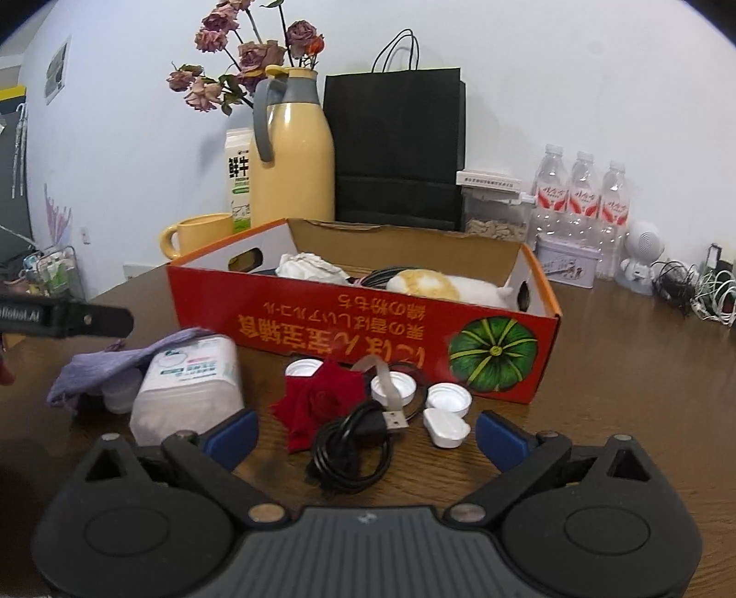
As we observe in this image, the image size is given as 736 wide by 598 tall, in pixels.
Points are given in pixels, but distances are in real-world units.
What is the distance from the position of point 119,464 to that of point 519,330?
21.0 centimetres

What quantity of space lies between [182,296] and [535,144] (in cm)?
62.0

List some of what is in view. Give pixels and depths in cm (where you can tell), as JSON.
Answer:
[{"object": "red box", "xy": [364, 338], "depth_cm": 24.0}, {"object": "white packet", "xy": [188, 386], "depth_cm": 16.7}, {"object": "black cable", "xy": [351, 444]}]

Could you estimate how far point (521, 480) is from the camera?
0.066 metres

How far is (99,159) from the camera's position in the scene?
3.020ft

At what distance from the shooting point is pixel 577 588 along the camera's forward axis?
3.3 centimetres

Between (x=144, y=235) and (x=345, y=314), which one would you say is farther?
(x=144, y=235)

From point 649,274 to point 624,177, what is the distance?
0.188 metres

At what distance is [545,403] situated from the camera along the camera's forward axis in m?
0.227

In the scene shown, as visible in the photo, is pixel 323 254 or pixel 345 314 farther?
pixel 323 254

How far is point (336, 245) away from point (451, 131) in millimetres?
259

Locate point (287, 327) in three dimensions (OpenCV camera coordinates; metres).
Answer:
(-0.062, -0.003, 0.258)

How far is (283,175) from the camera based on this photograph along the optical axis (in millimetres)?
447

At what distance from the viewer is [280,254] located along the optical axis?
0.446 meters

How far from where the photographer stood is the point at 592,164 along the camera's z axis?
46.2 cm

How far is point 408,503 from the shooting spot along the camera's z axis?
158mm

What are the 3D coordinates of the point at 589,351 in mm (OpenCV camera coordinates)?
(224, 20, 296)

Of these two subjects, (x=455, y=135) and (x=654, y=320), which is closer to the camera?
(x=654, y=320)
